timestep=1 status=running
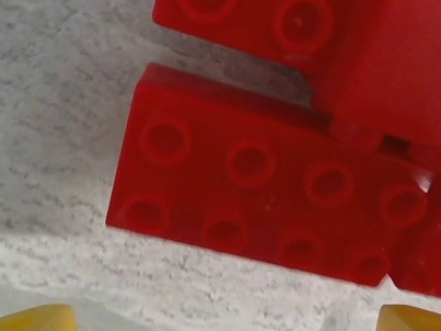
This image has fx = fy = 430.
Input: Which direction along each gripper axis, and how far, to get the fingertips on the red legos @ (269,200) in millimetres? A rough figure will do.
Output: 9 right / 28 up / 7 forward
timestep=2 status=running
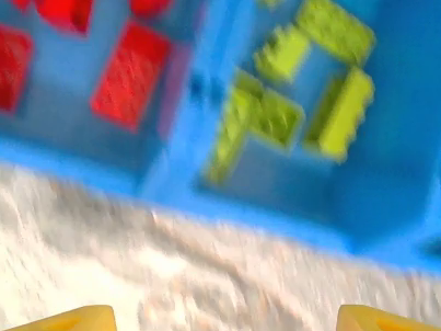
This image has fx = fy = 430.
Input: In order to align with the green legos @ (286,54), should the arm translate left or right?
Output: right
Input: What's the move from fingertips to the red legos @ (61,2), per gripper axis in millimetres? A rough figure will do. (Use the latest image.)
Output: 100 left / 50 up / 207 forward
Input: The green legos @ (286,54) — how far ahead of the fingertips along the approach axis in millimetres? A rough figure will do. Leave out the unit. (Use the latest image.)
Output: 235
